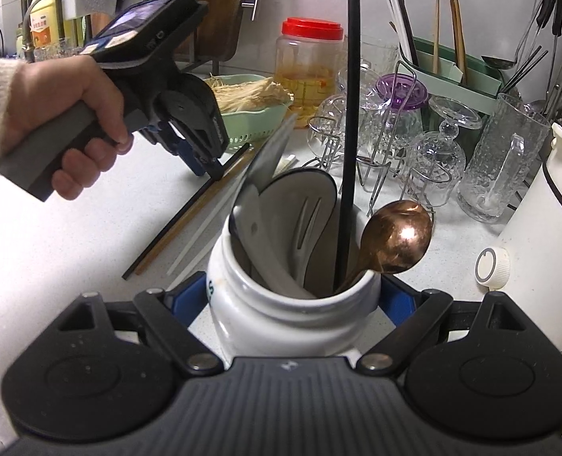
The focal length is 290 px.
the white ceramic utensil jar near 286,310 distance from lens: 10 centimetres
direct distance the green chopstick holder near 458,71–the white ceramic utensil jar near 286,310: 39 centimetres
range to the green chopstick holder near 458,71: 30 centimetres
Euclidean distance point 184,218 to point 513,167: 35 centimetres
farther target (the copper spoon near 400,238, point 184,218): point 184,218
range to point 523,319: 6 centimetres
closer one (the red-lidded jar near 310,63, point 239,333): point 239,333
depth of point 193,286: 12 centimetres
